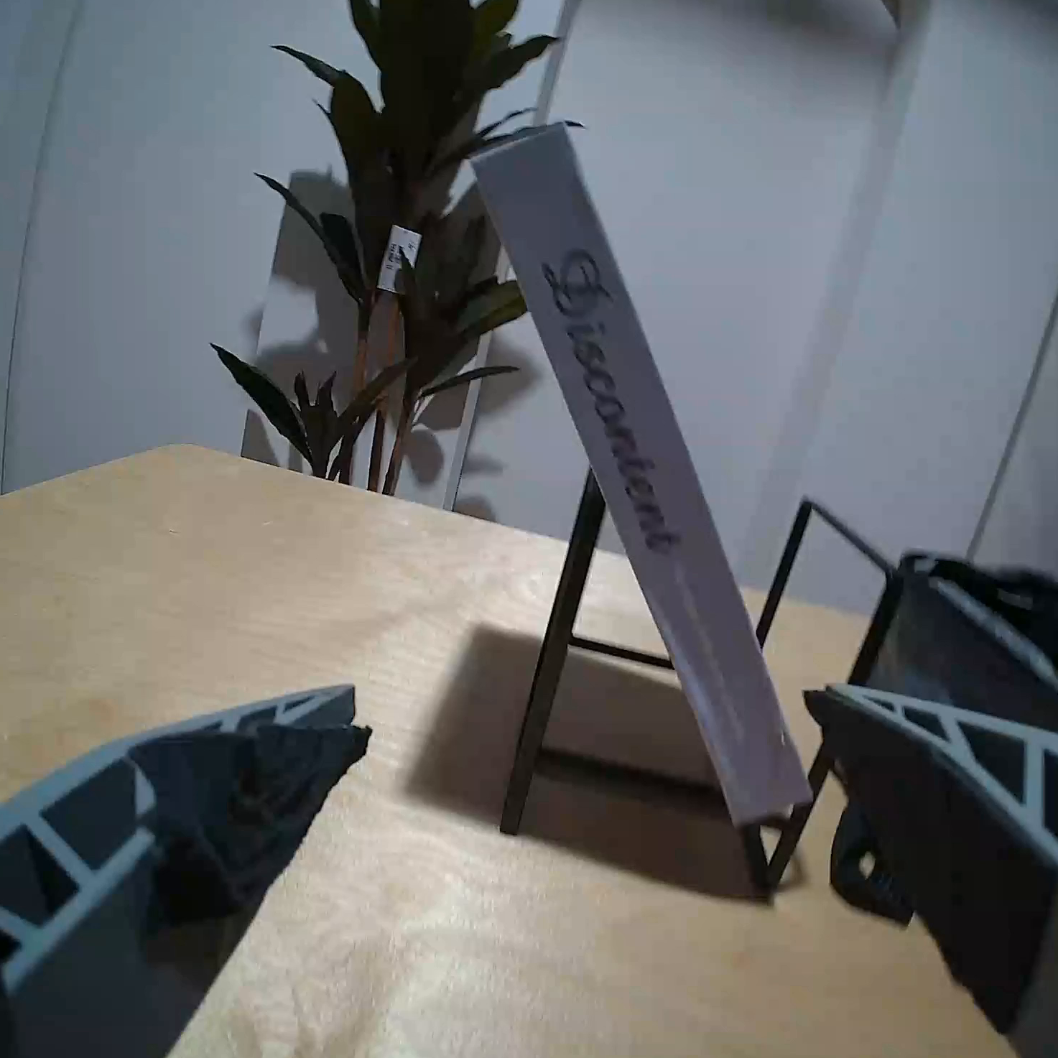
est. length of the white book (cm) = 23.5
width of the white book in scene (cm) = 3.0
